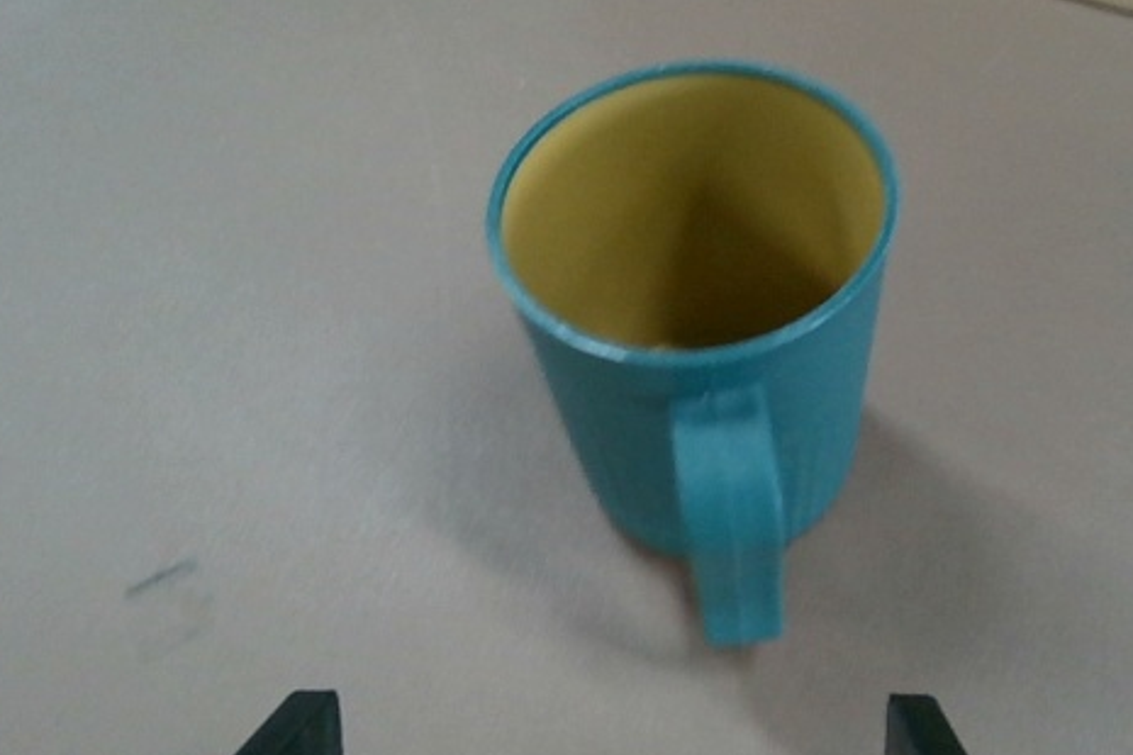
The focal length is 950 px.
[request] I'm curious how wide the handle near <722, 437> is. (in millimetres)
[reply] Roughly 18 millimetres.
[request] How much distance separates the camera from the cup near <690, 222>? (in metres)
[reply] Roughly 0.247 metres.
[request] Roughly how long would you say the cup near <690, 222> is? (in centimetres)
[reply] Roughly 11.7 centimetres.
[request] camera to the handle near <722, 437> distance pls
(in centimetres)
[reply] Roughly 17.1 centimetres.
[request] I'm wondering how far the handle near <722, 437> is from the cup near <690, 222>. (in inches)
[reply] Roughly 3.6 inches.
